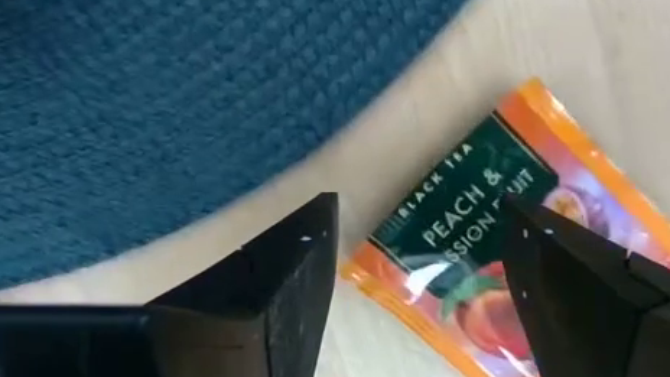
Left or right of the claw is the orange tea sachet near (471, 211)?
a) right b) left
Answer: a
